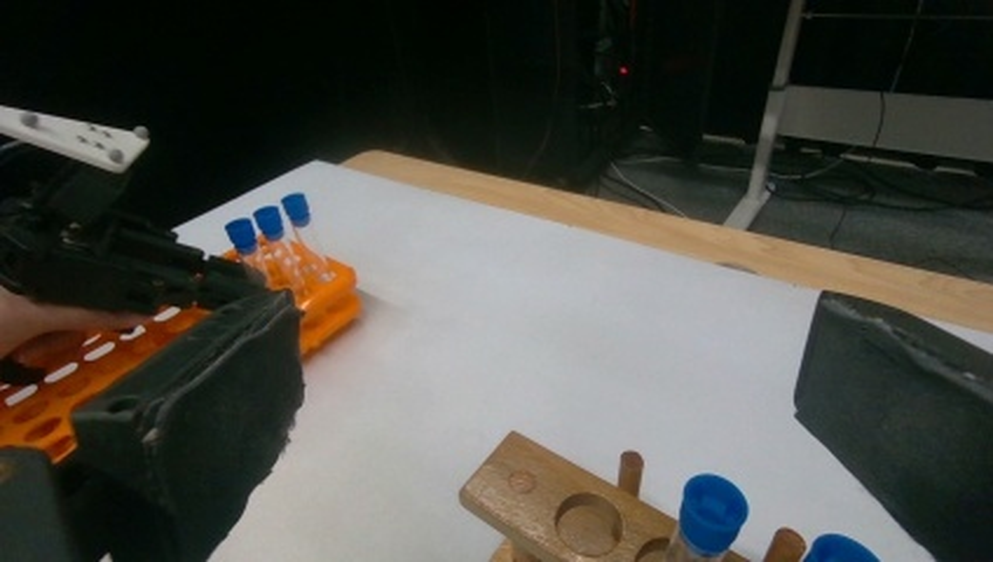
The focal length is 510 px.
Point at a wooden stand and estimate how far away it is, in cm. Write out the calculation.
Location: (567, 516)
Endpoints: (460, 496), (635, 496)
Size in the image = 635 - 460 = 175 px
True size ≈ 6.3 cm
Depth = focal length × true size / size in the image = 510 × 6.3 / 175 = 18.4 cm
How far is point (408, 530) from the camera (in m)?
0.266
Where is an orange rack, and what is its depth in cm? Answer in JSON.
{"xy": [38, 403], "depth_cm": 30.8}
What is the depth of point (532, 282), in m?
0.432
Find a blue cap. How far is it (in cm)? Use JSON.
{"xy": [715, 504], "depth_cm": 13.5}
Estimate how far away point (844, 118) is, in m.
1.434
